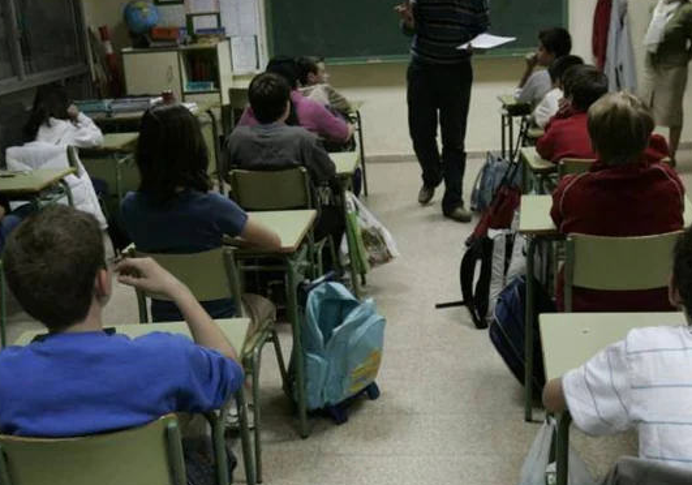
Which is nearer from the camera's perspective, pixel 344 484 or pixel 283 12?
pixel 344 484

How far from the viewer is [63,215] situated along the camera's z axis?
1.57m

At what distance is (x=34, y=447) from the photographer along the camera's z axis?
1.45m

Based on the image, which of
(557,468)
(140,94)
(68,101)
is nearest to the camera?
(557,468)

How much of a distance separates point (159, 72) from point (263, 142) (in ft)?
11.8

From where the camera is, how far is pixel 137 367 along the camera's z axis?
1.48 metres

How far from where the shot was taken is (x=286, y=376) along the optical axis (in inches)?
125

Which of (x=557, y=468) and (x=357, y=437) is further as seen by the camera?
(x=357, y=437)

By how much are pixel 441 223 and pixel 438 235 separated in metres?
0.26

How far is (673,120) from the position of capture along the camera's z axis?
6649 mm

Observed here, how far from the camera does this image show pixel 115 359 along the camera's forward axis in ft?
4.82

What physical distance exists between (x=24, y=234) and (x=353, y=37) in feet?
20.2

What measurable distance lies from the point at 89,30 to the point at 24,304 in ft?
20.5

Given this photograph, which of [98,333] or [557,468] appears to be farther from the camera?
[557,468]

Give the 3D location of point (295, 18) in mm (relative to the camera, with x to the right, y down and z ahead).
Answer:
(-425, -1865, 7438)

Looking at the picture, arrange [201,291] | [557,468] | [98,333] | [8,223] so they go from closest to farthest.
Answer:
[98,333] < [557,468] < [201,291] < [8,223]

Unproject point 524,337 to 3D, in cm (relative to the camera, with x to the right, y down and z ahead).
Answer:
(61, 32, 310)

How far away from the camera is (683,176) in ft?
21.4

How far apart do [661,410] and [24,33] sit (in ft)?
18.9

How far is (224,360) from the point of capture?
1.68 m

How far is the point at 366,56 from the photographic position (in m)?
7.47

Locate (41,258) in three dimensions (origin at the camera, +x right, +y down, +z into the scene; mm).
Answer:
(-519, 28, 1508)

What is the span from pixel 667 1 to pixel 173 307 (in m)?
5.08
